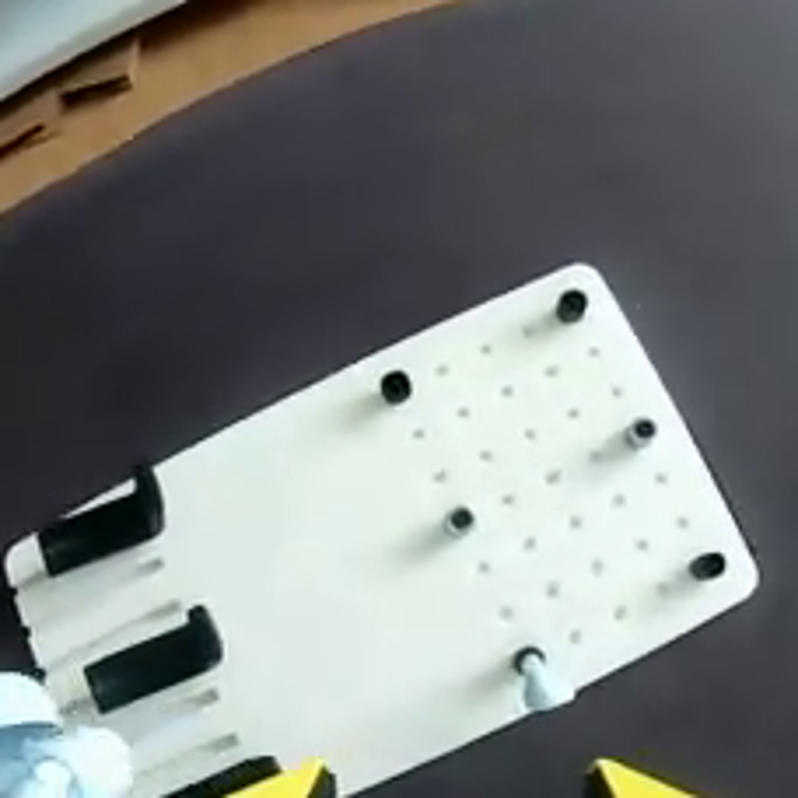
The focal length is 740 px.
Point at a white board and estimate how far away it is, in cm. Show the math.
Location: (372, 628)
Edge pixels: (291, 400), (463, 744)
Apparent size = √((463 − 291)² + (744 − 400)²) = 385 px
Physical size ≈ 15.7 cm
Depth = focal length × physical size ÷ apparent size = 740 × 15.7 ÷ 385 = 30.2 cm
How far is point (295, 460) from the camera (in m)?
0.297
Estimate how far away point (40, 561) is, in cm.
29.0
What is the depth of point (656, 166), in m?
0.325
